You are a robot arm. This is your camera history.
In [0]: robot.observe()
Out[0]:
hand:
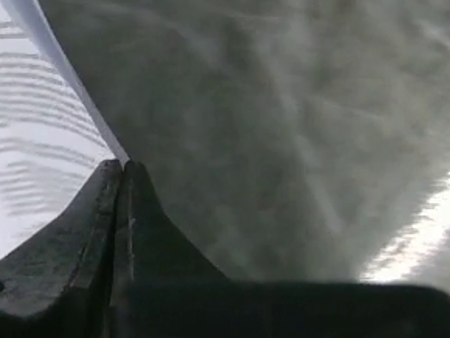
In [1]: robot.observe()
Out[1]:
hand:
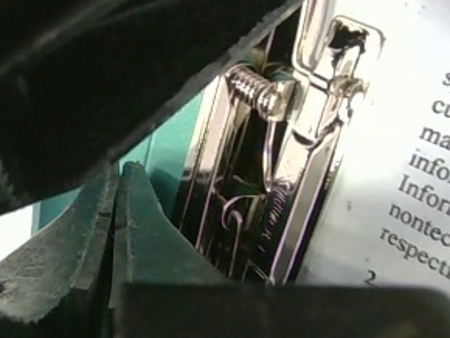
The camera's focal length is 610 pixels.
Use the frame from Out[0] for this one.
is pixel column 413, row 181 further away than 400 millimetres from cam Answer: no
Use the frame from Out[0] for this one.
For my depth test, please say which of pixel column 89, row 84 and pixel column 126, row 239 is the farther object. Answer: pixel column 89, row 84
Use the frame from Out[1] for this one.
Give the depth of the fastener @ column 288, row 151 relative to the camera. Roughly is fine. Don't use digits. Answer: one hundred seventeen millimetres
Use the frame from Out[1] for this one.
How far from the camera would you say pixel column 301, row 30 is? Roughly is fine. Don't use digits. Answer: one hundred twelve millimetres
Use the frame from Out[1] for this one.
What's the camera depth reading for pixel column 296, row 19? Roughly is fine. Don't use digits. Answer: one hundred twelve millimetres
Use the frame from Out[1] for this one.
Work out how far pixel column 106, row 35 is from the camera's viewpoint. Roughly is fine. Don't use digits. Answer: fifty-nine millimetres
